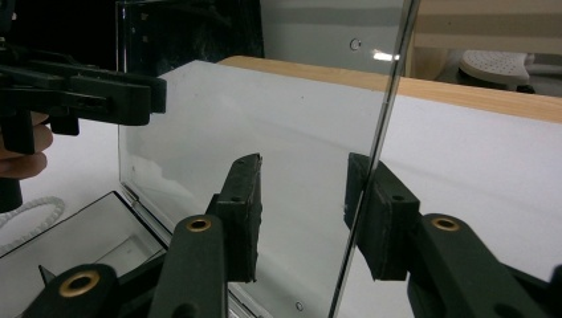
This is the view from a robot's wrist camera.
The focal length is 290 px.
checking depth order, pixel <350, 281> or pixel <427, 17> nearer the camera?
Answer: pixel <350, 281>
Now find how far pixel <447, 142> is from pixel <427, 17>. Measure in meters. Digits only.
Answer: 1.185
distance pixel <317, 272> and pixel <350, 281>
Measure in meters. Digits only.
Answer: 0.087
Pixel <297, 159> — depth in meters? Digits only.
Answer: 0.097
Estimate how far from the lens pixel <447, 43> is. Measure in meters. Digits only.
Answer: 1.195
closest to cam between pixel <447, 142> and pixel <427, 243>?
Answer: pixel <427, 243>
Does pixel <317, 272> lie beyond 0.18 m of the camera?
Answer: No
